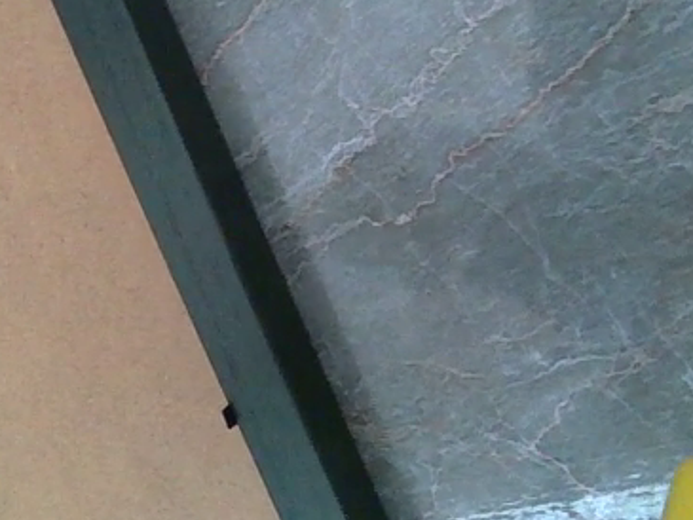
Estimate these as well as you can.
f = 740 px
[request] Is it more than 20 cm from the camera to pixel (657, 192)? Reply YES or NO.
[reply] NO.
[request] Is it more than 20 cm from the camera to pixel (409, 279)? Reply YES or NO.
[reply] NO.
[request] Is it more than 7 cm from the camera to pixel (299, 156)? Reply YES or NO.
[reply] YES.
[request] Is it more than 6 cm from the camera to pixel (405, 327)? Reply YES or NO.
[reply] YES.
[request] Is it more than 25 cm from the camera to pixel (464, 346)? Reply YES or NO.
[reply] NO.
[request] Is it more than 30 cm from the camera to pixel (105, 116)? Reply YES or NO.
[reply] NO.
